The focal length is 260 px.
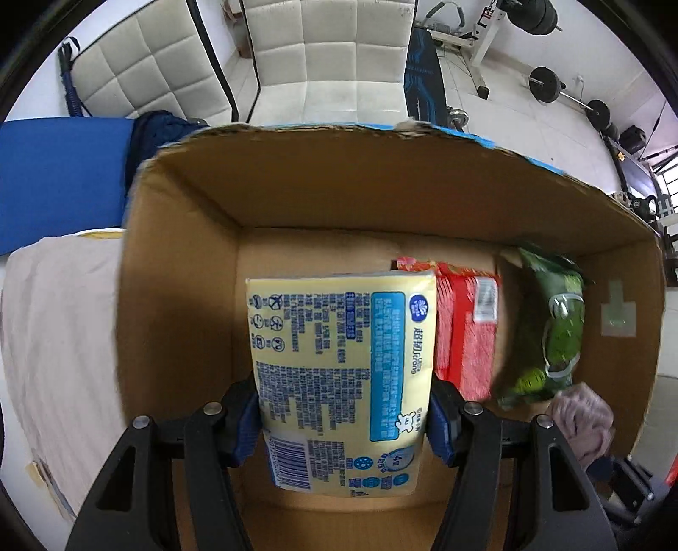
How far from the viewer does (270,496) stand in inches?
6.33

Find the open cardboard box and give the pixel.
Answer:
(339,182)

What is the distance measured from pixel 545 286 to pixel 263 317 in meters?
0.172

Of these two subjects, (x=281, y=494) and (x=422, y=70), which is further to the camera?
(x=422, y=70)

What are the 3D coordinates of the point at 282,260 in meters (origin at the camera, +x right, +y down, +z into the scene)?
(-0.042, -0.020, 0.183)

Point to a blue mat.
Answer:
(59,178)

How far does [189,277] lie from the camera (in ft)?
0.421

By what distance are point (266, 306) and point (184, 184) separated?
9.1cm

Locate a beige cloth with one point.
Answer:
(59, 339)

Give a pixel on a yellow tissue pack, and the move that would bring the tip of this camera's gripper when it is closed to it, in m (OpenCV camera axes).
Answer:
(339, 373), offset (0.000, -0.008, -0.053)

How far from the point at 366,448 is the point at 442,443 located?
27mm

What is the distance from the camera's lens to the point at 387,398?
0.251ft

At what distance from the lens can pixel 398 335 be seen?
0.075m

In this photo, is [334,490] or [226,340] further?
[226,340]

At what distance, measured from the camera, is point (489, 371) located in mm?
146

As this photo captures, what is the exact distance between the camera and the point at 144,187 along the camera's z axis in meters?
0.083

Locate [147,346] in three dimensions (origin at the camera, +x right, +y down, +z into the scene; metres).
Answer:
(-0.091, 0.028, 0.094)

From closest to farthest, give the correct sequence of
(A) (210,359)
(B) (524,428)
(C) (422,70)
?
(B) (524,428), (A) (210,359), (C) (422,70)

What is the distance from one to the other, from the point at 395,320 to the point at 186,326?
117mm

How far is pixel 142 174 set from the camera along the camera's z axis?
3.15 inches

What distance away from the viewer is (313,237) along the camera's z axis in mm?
183
